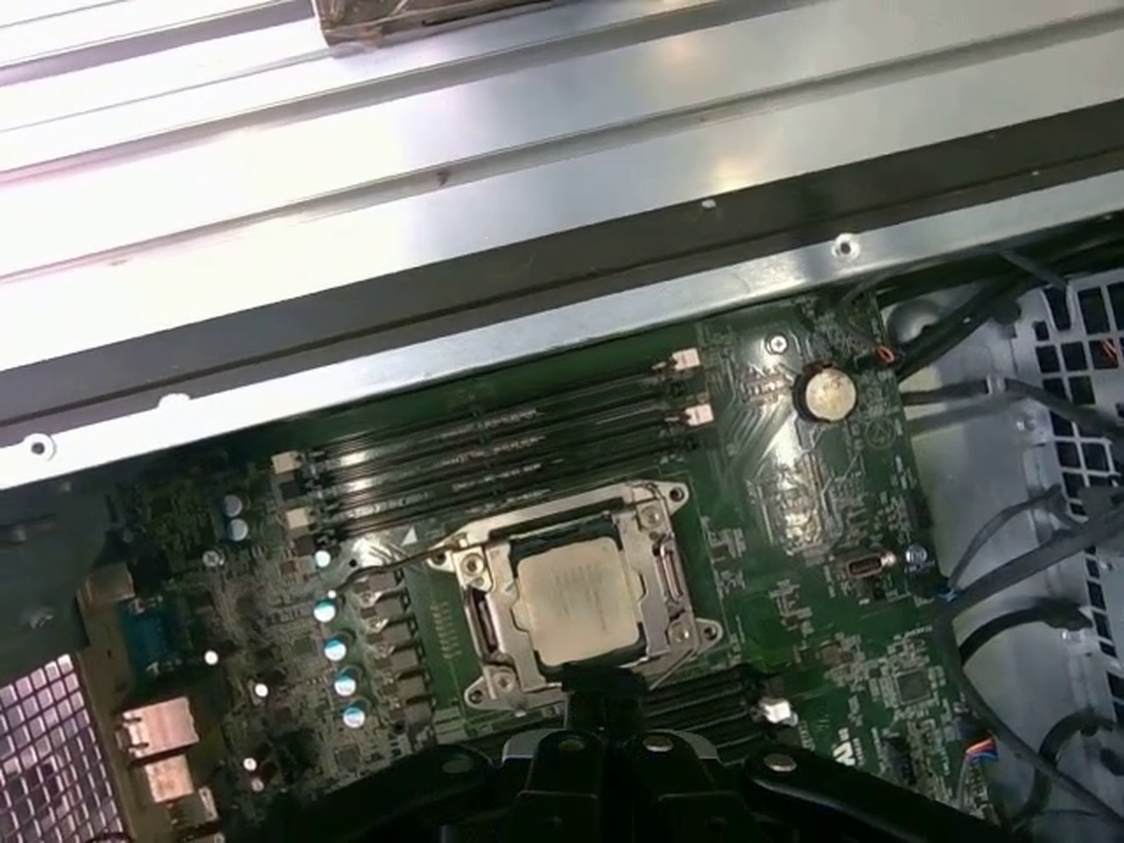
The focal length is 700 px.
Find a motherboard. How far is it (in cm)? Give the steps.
Location: (680, 504)
Opposite edges: (120, 618), (930, 545)
Size in pixels = sqrt((930 - 120)^2 + (618 - 545)^2) = 813 px
Physical size ≈ 31.3 cm
Distance from the camera = focal length * physical size / size in pixels = 700 * 31.3 / 813 = 26.9 cm
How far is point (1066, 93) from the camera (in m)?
0.303
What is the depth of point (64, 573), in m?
0.199
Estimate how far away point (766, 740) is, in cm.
26.4
